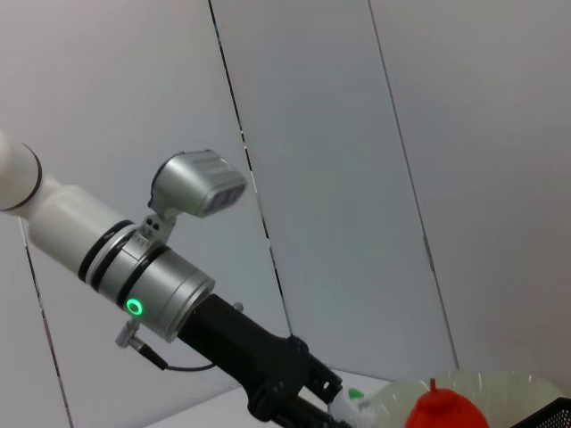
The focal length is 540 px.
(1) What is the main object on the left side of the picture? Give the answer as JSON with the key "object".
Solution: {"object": "robot arm"}
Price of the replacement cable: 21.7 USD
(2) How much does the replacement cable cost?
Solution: 21.7 USD
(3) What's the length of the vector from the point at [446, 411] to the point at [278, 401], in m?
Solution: approx. 0.206 metres
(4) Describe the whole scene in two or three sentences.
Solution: A white and silver robot arm with a black gripper and a mounted camera reaches down from the left, with a small green ring light glowing on it. At the lower right are a bright red, rounded object with a short stem and a pale, translucent bowl-like container. Plain light grey panels with dark seams fill the background.
